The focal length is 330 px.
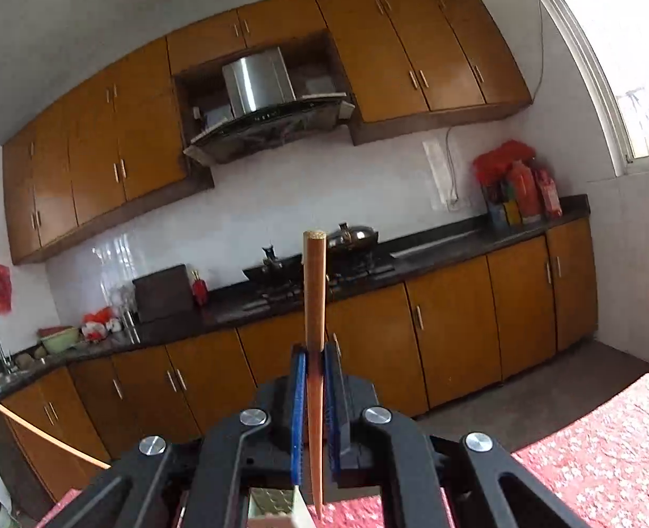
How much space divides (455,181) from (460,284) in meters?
0.822

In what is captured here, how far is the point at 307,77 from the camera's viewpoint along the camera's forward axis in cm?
184.3

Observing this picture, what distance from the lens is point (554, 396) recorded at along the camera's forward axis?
1179mm

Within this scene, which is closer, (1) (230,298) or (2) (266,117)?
(2) (266,117)

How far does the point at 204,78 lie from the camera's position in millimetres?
1602

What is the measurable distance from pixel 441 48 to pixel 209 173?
155.2 centimetres

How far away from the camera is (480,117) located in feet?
5.657

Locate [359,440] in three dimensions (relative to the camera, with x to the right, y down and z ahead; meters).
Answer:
(0.009, 0.043, 0.071)

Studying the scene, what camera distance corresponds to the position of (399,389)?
4.638ft

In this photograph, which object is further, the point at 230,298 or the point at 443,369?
the point at 230,298

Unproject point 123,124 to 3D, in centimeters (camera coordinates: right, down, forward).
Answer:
(-113.2, -80.1, 147.9)

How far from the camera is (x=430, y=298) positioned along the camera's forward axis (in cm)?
137.4

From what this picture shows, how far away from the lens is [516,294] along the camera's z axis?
1.373 meters

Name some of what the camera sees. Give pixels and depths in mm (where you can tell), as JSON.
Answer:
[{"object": "red floral-clothed bench", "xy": [633, 461]}, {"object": "tapered wooden chopstick", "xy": [314, 350], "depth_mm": 113}]

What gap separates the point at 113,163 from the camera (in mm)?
1497

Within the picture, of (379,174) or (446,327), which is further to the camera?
(379,174)

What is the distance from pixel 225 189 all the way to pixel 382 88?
108.2 cm

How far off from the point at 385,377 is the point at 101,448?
1742 millimetres
